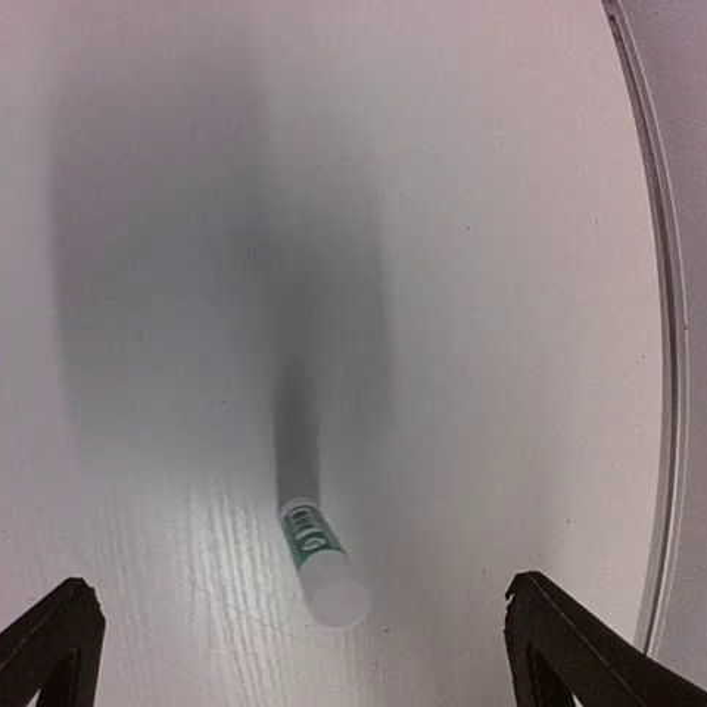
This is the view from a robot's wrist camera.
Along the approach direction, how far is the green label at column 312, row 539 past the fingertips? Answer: 6.7 centimeters
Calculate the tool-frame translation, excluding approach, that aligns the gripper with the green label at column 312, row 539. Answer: 0.4 centimeters to the right, 5.0 centimeters down
